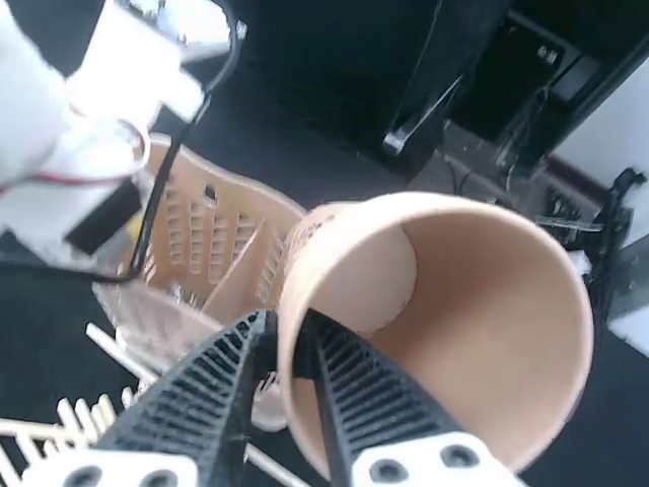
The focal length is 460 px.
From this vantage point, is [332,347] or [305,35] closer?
[332,347]

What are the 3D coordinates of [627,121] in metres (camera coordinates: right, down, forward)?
(0.737, -0.278, 1.103)

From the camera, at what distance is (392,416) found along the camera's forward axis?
87 millimetres

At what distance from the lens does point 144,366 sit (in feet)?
1.060

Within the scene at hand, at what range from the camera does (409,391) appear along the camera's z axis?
92mm

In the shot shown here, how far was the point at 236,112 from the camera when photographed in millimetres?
464

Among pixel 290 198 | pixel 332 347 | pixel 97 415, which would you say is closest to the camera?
pixel 332 347

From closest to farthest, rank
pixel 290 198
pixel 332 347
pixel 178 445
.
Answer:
1. pixel 178 445
2. pixel 332 347
3. pixel 290 198

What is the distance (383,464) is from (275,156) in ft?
1.291

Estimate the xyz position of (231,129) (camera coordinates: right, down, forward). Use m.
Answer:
(-0.085, -0.106, 0.451)

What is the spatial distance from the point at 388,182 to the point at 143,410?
404 mm

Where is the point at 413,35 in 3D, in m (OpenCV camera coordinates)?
(0.105, -0.225, 0.513)

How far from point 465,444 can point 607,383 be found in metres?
0.423

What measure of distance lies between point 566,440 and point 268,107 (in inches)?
16.06

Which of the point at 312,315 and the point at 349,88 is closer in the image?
the point at 312,315

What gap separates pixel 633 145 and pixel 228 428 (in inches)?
51.61

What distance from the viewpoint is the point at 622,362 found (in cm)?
43.0

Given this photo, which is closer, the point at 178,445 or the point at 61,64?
the point at 178,445

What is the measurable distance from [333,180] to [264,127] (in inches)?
3.50

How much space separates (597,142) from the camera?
1.171 metres

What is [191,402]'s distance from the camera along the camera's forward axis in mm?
90

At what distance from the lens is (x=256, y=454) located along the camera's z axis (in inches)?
12.39

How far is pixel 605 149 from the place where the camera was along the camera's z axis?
3.814 ft
